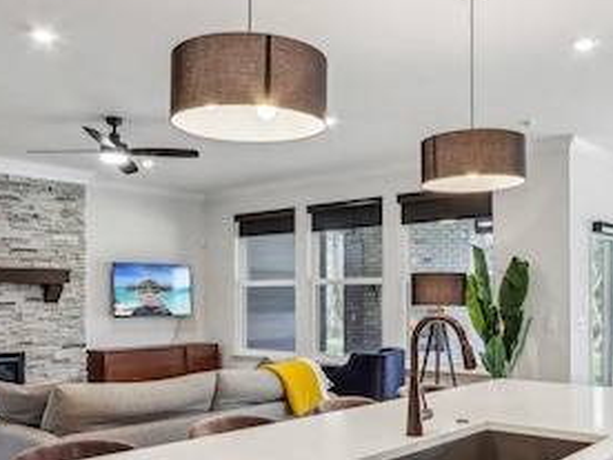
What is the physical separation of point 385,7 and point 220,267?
596 cm

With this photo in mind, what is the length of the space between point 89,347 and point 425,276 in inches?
169

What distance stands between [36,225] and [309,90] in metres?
5.90

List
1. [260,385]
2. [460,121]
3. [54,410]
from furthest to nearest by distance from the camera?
1. [460,121]
2. [260,385]
3. [54,410]

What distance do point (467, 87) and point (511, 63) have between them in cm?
49

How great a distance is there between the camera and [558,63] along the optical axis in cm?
404

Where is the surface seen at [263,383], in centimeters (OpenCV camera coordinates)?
(-26, 92, 408)

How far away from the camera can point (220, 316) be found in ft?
29.0

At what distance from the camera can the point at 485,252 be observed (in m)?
6.47

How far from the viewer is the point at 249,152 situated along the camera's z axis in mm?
6591

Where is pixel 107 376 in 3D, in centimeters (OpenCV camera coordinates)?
(-214, 159, 740)

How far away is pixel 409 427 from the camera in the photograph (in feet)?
7.26

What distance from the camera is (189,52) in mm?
1887

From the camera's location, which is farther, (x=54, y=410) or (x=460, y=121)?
(x=460, y=121)

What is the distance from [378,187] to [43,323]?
372 centimetres

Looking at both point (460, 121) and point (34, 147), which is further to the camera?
point (34, 147)

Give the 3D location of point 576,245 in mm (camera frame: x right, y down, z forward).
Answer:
(2301, 141, 5821)

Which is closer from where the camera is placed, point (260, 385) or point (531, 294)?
point (260, 385)

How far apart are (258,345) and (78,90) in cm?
465

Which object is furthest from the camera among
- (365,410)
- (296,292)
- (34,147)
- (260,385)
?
(296,292)

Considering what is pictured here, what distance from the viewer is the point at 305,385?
4270 mm

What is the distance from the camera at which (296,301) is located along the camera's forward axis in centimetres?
810

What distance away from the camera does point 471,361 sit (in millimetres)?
2177
